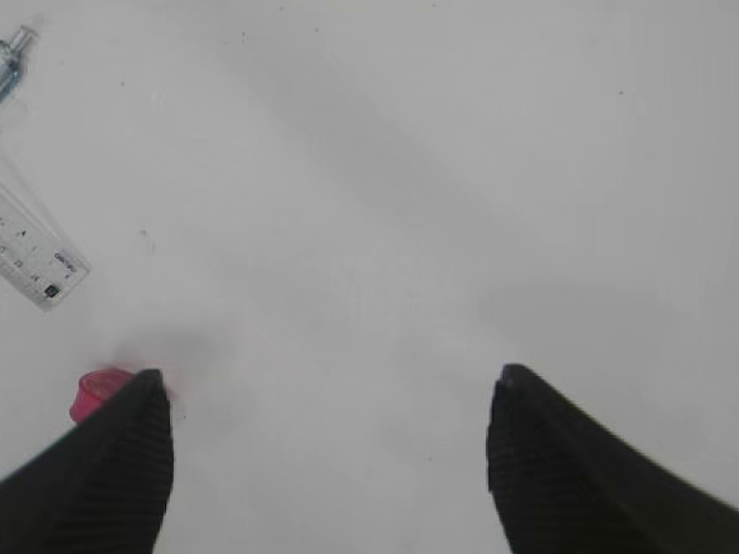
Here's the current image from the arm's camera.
<question>Which way, left or right, is the correct direction to pan the camera to centre the pink sharpener?</question>
<answer>left</answer>
<question>If the gripper slid straight sideways into the pink sharpener, which side of the pink sharpener, as the camera sees it, would not take the hit, left or right?</question>
<answer>left</answer>
